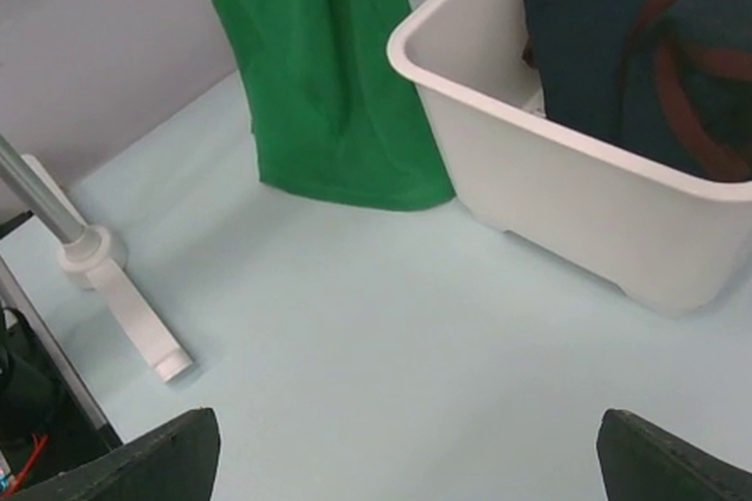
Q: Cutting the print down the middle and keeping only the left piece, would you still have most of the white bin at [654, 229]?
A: No
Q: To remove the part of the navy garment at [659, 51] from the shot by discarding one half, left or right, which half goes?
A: Right
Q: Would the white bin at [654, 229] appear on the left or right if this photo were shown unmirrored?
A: Right
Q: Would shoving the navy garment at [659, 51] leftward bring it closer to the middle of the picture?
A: Yes
